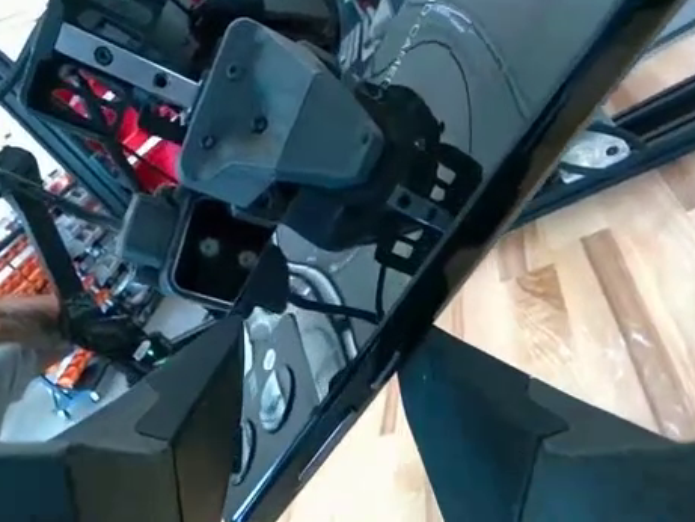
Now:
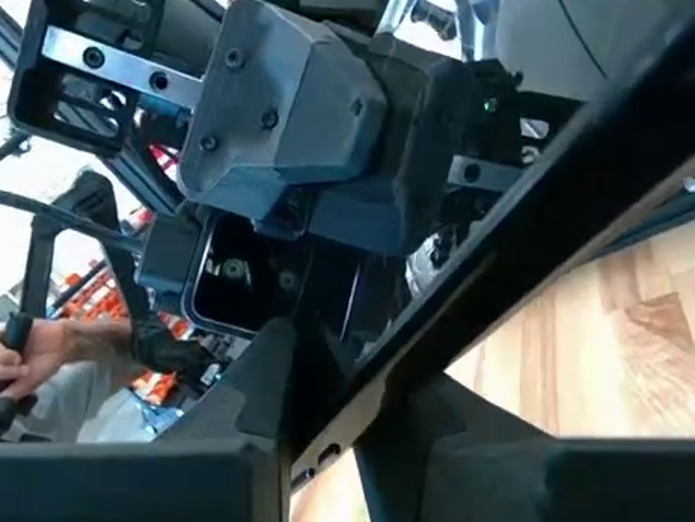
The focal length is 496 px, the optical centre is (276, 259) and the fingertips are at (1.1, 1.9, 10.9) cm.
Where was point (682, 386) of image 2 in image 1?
[554, 337]
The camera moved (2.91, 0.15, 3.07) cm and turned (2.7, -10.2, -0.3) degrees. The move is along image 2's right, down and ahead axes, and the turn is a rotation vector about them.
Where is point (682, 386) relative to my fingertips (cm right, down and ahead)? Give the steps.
Same point in image 1: (554, 337)
Lens distortion: small
Corrected for the turn = (554, 337) rotated by (-2.7, 10.2, 0.3) degrees = (687, 375)
Shift in y = 375 - 386 = -11 px
Pixels from centre = 375 - 259 = 116 px
Depth = (focal length * move down - pixels from centre * move ahead) / shift = (496 * 0.15 - 116 * 3.07) / (-11) = (74.4 - 356.12) / (-11) = -281.72 / (-11) = 25.6 cm
Right of the camera: about 21.2 cm
Down from the camera: about 6.7 cm
From the fingertips = (right, down, depth) - fingertips = (21.2, 6.7, 25.6) - (1.1, 1.9, 10.9) = (20.1, 4.8, 14.7) cm
Between the fingers? no
